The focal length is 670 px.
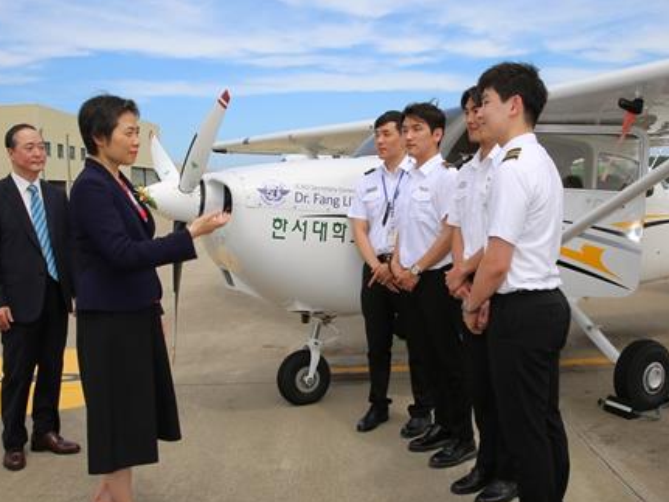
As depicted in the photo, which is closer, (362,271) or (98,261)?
(98,261)

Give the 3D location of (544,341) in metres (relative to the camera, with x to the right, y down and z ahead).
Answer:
(0.74, 0.32, 2.38)

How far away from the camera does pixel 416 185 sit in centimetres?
364

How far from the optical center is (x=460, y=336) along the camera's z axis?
12.1 ft

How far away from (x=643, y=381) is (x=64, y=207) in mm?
3706

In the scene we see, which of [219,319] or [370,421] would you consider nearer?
[370,421]

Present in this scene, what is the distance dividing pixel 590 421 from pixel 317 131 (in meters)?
5.93

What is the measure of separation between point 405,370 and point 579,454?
2.01 meters

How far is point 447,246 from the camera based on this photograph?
3.40 m

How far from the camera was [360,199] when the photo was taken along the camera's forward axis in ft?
12.8

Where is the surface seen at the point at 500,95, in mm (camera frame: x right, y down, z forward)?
(606, -566, 2462)

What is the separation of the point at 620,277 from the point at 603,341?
47 cm

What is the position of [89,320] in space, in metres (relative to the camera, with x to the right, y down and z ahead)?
(-0.92, 0.26, 2.55)

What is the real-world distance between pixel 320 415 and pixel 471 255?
204cm

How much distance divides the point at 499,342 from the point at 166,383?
134cm

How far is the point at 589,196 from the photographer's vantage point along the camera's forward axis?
181 inches

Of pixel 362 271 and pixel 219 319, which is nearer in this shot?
pixel 362 271

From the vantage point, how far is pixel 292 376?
178 inches

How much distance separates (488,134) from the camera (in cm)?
254

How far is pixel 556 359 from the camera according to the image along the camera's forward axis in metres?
2.49

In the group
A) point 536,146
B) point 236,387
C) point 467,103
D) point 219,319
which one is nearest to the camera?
point 536,146

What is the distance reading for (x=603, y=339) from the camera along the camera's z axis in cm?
461

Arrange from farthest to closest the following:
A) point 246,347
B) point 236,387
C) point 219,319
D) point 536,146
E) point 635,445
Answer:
point 219,319 → point 246,347 → point 236,387 → point 635,445 → point 536,146
